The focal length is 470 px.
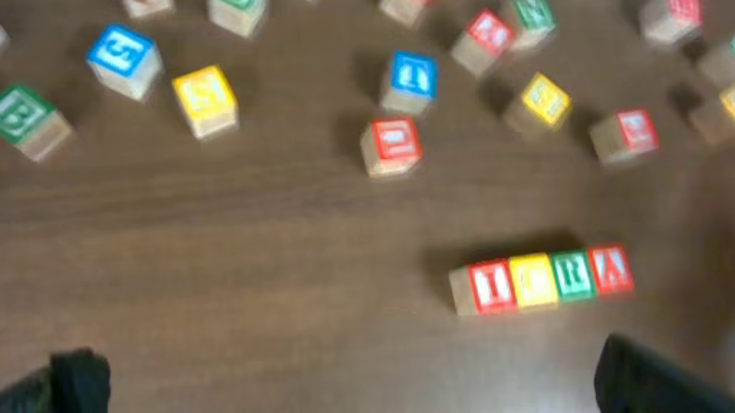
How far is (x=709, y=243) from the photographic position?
1.302 feet

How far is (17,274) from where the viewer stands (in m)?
0.266

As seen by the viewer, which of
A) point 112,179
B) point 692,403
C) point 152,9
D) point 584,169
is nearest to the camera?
point 692,403

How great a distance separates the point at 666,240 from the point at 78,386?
423mm

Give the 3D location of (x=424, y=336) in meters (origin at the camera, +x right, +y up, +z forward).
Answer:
(0.038, -0.088, 0.318)

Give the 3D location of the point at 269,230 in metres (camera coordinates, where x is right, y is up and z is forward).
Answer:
(-0.066, -0.016, 0.311)

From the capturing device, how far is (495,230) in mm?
352

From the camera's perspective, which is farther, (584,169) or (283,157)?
(584,169)

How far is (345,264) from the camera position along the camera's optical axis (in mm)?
317

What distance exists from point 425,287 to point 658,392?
25.0cm

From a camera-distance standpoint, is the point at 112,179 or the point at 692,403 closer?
the point at 692,403

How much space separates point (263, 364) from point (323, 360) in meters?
0.038

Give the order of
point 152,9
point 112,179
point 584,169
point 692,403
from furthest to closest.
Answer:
point 584,169 > point 152,9 > point 112,179 > point 692,403

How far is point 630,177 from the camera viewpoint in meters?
0.395

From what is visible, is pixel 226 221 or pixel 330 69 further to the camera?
pixel 330 69

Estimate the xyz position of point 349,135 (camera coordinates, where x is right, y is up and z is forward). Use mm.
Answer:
(-14, 52, 343)

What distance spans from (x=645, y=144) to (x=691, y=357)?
165 mm

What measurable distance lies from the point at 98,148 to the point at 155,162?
38mm

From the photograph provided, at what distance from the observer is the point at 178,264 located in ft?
0.953

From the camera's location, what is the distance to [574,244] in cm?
36.5

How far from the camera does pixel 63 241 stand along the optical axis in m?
0.277

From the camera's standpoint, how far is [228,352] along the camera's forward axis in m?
0.285

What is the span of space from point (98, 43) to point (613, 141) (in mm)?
378
